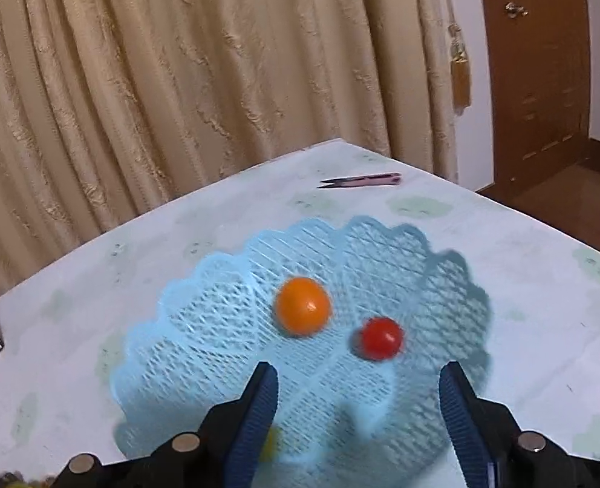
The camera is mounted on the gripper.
<question>How far is point (270, 373) from where the picture was taken in inches?</question>
<answer>About 4.4 inches</answer>
<question>Distance of point (126, 92) from the lens in inches?</question>
<answer>About 27.6 inches</answer>
<question>How much farther than point (571, 289) is point (472, 142) from the camera in inches?</question>
<answer>About 44.7 inches</answer>
<question>From the camera, how far is point (381, 52) in inches?</question>
<answer>About 36.1 inches</answer>
<question>How far back from the lens is point (63, 425) in inches?</question>
<answer>About 9.3 inches</answer>
<question>How far apart, point to point, are point (63, 425) and point (270, 373) in inches?</question>
<answer>About 10.0 inches</answer>
<question>Tell me how far into the scene point (472, 98) sits, measured from the camera. I need it in inches.</question>
<answer>About 49.6 inches</answer>
